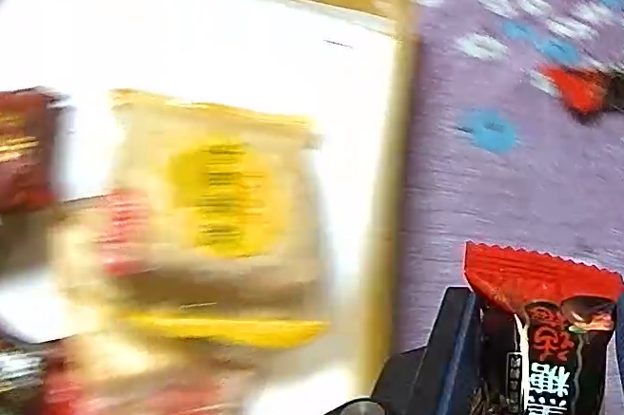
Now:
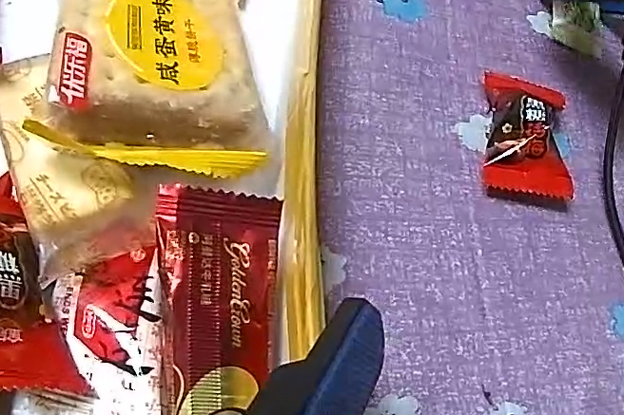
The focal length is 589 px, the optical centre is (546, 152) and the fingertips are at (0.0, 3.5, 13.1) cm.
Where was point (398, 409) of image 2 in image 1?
out of view
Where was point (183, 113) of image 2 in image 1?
[234, 281]
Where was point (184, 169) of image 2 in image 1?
[233, 341]
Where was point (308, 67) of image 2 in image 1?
[382, 222]
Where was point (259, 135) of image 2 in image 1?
[317, 302]
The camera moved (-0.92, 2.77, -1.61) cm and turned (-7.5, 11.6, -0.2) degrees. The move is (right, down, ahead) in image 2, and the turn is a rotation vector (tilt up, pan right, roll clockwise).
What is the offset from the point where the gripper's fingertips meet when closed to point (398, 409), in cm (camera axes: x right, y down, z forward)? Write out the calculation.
Match in image 1: out of view, so can't triangulate
Depth ≈ 15.7 cm
Right of the camera ≈ -4.4 cm
Down from the camera ≈ 7.6 cm
From the fingertips = (right, down, depth) − fingertips = (-4.4, 7.6, 15.7) − (0.0, 3.5, 13.1) = (-4.4, 4.1, 2.6) cm
Between the fingers? no
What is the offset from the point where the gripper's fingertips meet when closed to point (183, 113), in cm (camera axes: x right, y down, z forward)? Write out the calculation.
Match in image 1: (234, 281)
Lens distortion: too large to triangulate
Depth ≈ 14.0 cm
Right of the camera ≈ -10.1 cm
Down from the camera ≈ -1.1 cm
From the fingertips = (right, down, depth) − fingertips = (-10.1, -1.1, 14.0) − (0.0, 3.5, 13.1) = (-10.1, -4.6, 0.9) cm
Between the fingers? no
